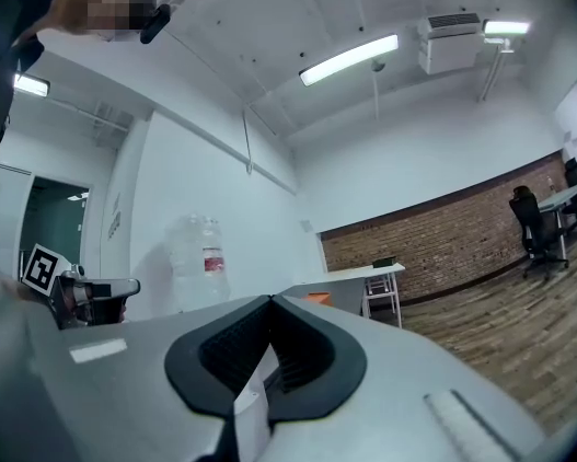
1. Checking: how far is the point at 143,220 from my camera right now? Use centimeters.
62
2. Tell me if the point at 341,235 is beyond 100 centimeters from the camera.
Yes.
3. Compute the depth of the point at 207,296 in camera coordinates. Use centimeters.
57
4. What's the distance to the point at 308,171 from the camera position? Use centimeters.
269
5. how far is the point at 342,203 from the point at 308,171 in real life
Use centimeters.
80
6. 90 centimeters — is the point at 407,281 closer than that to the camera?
No.
